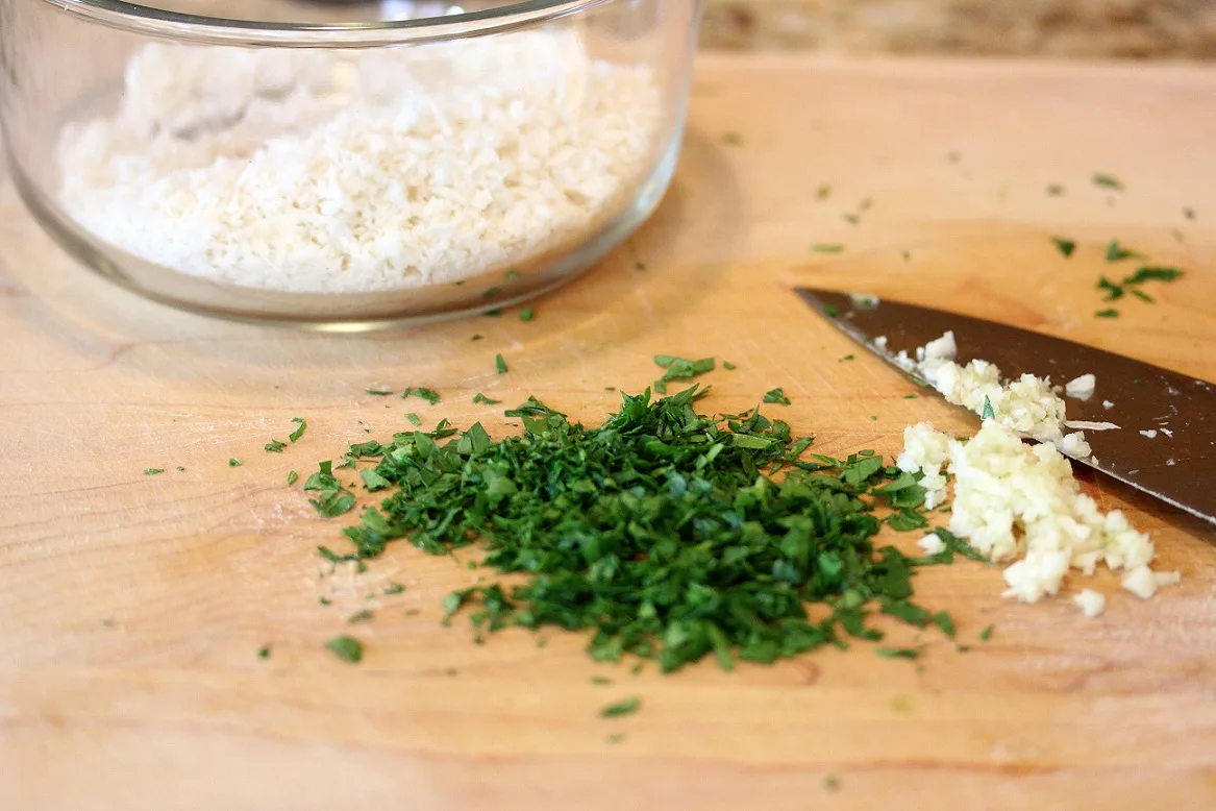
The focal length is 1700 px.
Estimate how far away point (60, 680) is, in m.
0.31
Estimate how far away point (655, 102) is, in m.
0.41
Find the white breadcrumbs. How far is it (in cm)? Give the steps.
Pixel: (361, 162)
Opposite edges: (64, 176), (656, 138)
Apparent span = √((656 − 64)² + (176 − 138)²) = 593 px
True span ≈ 13.5 cm
Depth = focal length × true span ÷ apparent span = 1700 × 13.5 ÷ 593 = 38.7 cm
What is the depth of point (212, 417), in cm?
36.9
